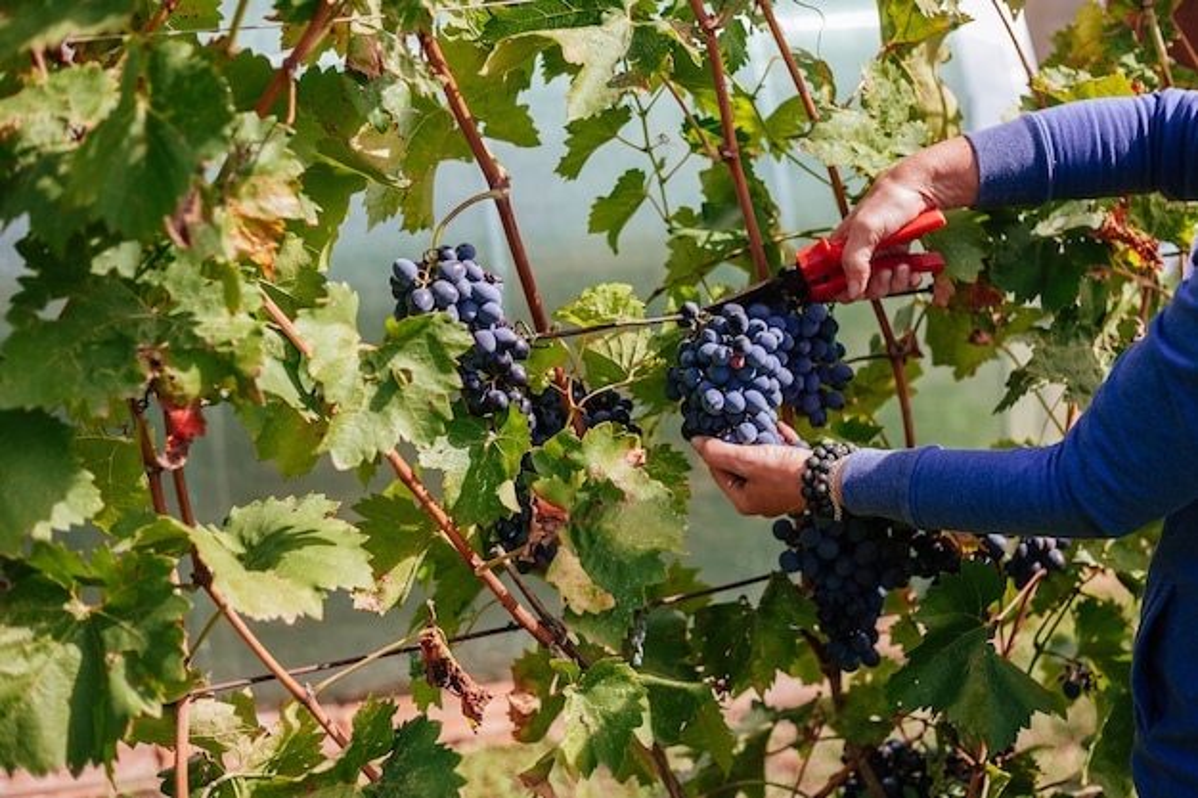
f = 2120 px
Q1. whats closer to the camera the dark grape cluster at (756, 370) or pixel (203, 230)
A1. Pixel (203, 230) is closest.

Q2. Distance from camera to the green leaf at (609, 519): does it exceed 1 m? Yes or no?
A2. yes

Q3. What's the depth of pixel (980, 666) in this frame? A rough figure will do.
A3. Its depth is about 2.0 m.

Q4. which of pixel (196, 138) and pixel (569, 389) does the camera see from farther away
A4. It's pixel (569, 389).

Q5. How far are the dark grape cluster at (756, 370) and the green leaf at (609, 519) from each other? A rough figure will do.
A5. Just about 0.2 m.

